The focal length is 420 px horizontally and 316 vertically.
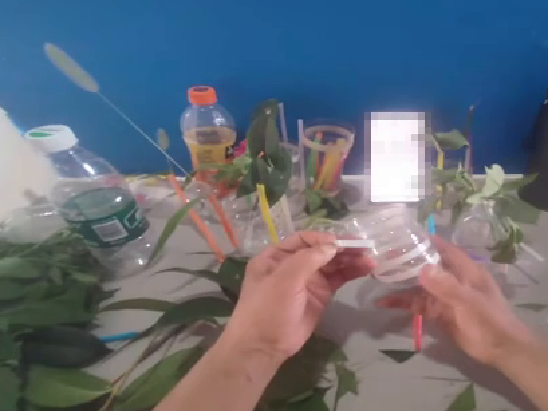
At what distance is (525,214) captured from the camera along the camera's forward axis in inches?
20.48

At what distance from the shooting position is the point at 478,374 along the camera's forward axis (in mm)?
369

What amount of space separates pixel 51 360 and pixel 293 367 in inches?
8.15

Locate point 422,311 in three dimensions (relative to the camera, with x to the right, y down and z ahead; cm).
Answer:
(13.9, 13.3, 39.6)

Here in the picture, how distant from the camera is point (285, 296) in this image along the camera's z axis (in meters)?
0.320

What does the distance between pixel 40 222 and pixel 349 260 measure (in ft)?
1.250

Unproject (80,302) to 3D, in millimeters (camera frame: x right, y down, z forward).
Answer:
(-177, 121, 487)

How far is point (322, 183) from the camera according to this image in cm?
58.1

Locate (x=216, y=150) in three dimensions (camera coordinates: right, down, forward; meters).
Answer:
(-0.070, -0.095, 0.573)

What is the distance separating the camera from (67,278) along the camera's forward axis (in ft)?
1.703

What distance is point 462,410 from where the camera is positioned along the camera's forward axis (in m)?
0.352

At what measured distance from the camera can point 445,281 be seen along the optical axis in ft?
1.025

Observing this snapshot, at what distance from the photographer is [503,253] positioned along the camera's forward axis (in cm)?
37.8

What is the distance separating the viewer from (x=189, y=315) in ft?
1.546
